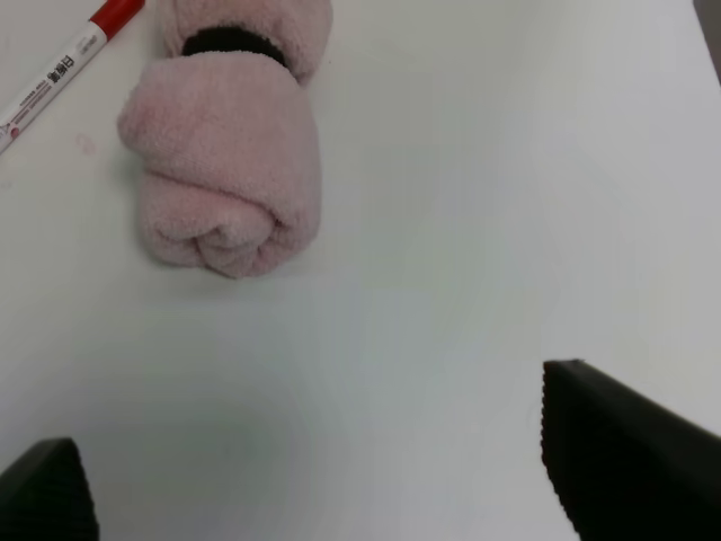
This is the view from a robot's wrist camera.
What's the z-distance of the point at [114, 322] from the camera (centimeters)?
33.7 centimeters

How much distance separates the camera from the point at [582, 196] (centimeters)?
37.8 centimeters

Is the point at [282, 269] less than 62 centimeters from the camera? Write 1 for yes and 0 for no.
1

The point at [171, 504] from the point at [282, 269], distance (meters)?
0.124 meters

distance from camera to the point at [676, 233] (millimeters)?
372 millimeters

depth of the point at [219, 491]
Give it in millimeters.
317 millimeters

